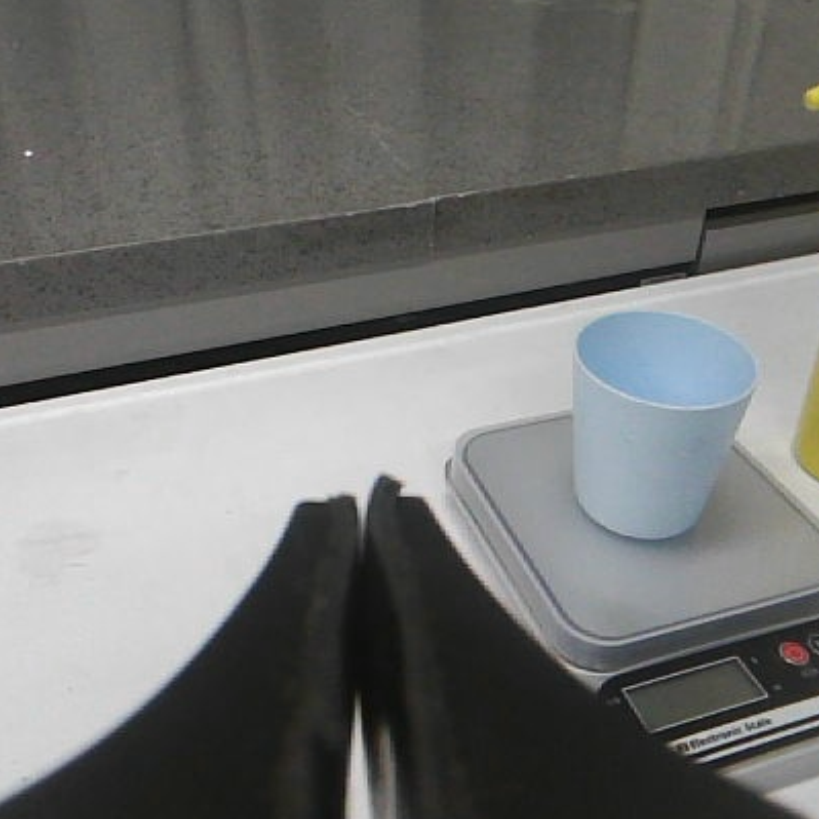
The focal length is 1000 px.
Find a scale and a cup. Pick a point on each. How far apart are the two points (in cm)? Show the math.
Scale: at (729, 639), depth ≈ 42.5 cm
Cup: at (659, 378), depth ≈ 46.4 cm
Offset across the image ≈ 10.9 cm
Depth offset = 46.4 - 42.5 = 3.9 cm
Distance = √(offset across the image² + depth offset²) = √(10.9² + 3.9²) = 11.6 cm
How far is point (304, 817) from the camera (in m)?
0.063
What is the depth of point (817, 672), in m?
0.412
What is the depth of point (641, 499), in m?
0.444
